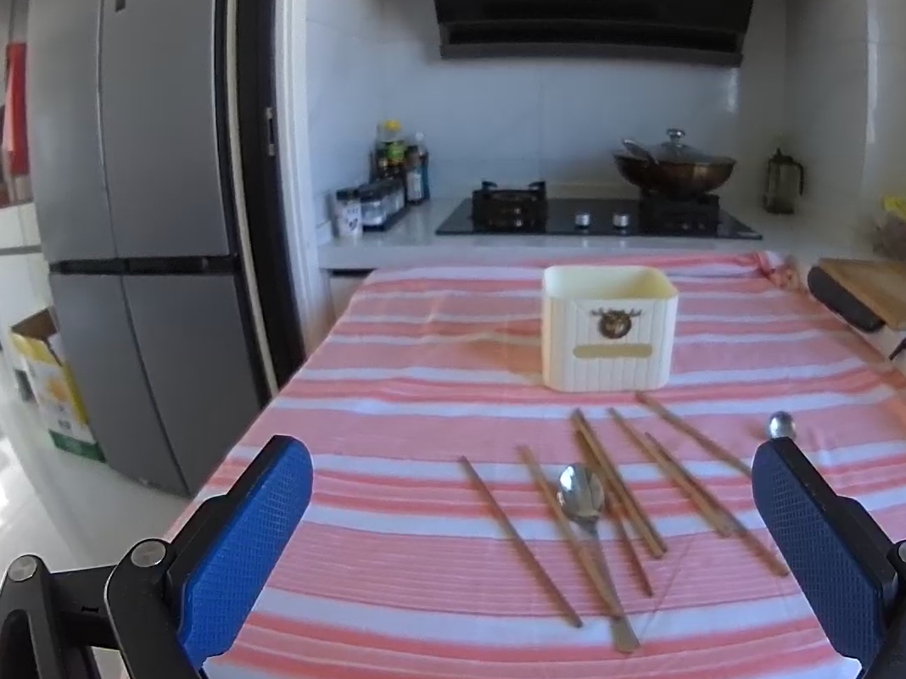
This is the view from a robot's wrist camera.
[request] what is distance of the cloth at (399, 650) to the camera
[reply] 12 inches.
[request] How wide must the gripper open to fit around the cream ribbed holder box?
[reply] 6 inches.
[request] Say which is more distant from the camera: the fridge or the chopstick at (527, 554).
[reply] The fridge.
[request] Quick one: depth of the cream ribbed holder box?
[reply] 24 inches.
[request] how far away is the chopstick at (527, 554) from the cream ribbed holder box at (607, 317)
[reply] 12 inches.
